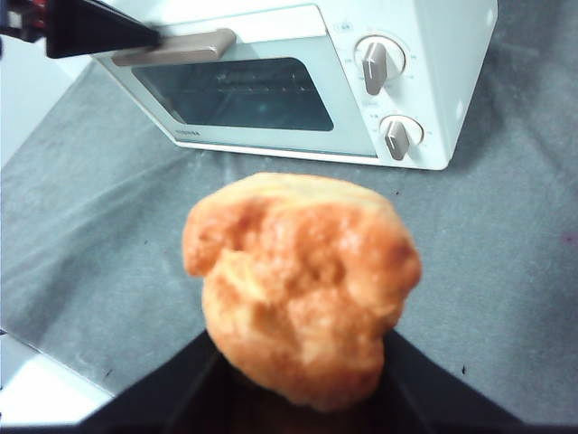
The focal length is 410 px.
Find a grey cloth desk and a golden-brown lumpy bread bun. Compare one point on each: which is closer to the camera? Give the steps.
Grey cloth desk: pixel (506, 270), depth ≈ 32.7 cm
Golden-brown lumpy bread bun: pixel (303, 285), depth ≈ 7.6 cm
Comparison: 7.6 < 32.7
Closer: golden-brown lumpy bread bun
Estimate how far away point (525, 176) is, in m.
0.362
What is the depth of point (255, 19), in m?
0.305
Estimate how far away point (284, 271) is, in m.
0.074
